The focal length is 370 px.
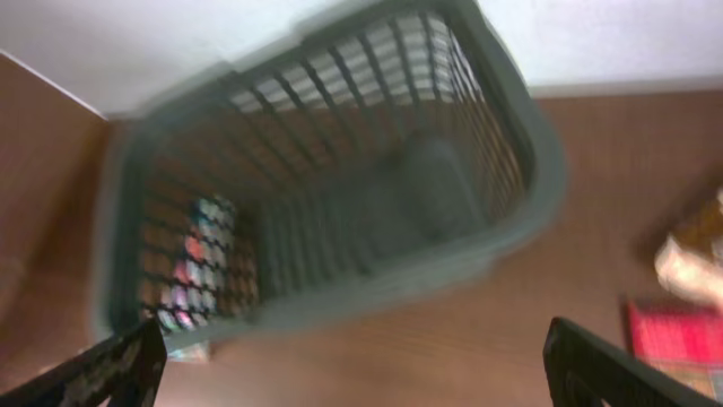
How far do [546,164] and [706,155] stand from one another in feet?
1.280

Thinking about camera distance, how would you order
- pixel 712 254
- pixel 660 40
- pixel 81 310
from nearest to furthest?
pixel 712 254 → pixel 660 40 → pixel 81 310

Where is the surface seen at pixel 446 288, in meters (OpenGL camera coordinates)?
(0.124, -0.121, -0.514)

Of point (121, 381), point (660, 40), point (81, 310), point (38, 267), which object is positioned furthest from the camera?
point (38, 267)

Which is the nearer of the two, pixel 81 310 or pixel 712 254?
pixel 712 254

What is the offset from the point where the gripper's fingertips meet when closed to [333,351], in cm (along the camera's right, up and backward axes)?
(-3.5, -18.1, -43.5)

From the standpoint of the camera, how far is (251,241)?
61.6 cm

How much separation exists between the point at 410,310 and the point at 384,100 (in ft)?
0.982

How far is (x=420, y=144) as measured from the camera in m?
0.579

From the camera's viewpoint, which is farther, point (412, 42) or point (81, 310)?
point (81, 310)

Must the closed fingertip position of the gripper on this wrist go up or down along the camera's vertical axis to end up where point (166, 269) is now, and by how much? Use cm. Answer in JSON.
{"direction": "down", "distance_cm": 4.7}

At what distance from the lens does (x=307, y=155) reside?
2.031 ft

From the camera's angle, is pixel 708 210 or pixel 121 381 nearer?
pixel 121 381

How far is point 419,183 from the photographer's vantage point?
1.845 feet

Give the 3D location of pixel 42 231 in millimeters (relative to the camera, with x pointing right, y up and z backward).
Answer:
(-747, -69, -857)

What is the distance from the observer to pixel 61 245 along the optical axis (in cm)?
81.3

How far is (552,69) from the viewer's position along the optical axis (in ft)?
1.806

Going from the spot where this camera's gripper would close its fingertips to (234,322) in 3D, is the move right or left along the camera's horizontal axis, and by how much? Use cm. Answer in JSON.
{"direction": "left", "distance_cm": 10.5}

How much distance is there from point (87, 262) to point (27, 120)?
36.7 cm

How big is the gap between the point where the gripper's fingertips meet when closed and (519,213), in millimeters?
194

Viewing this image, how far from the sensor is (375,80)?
48.6 cm

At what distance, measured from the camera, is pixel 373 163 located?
602 mm

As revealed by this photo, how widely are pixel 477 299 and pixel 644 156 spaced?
0.992 feet

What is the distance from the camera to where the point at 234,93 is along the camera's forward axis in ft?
1.491

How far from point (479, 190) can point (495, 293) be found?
0.144 m

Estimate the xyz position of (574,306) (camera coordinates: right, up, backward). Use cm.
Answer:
(27.1, -13.1, -45.6)

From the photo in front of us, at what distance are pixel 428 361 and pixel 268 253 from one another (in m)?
0.296
